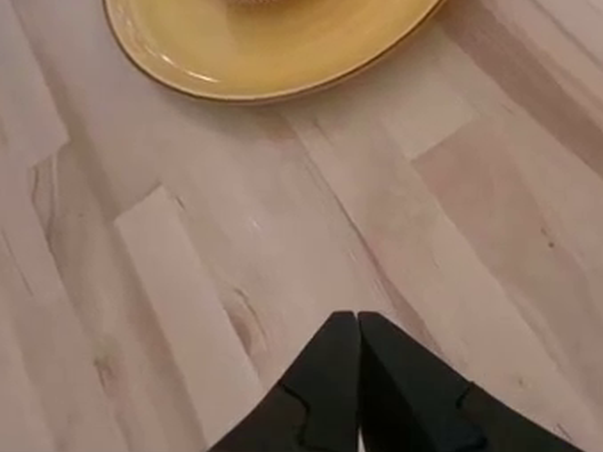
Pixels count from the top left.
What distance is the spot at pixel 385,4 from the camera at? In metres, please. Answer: 0.36
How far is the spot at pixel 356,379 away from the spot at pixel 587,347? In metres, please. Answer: 0.25
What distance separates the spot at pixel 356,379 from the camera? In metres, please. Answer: 0.08
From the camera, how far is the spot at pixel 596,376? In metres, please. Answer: 0.27
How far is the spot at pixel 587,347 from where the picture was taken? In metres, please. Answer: 0.28
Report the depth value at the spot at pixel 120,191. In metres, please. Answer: 0.39
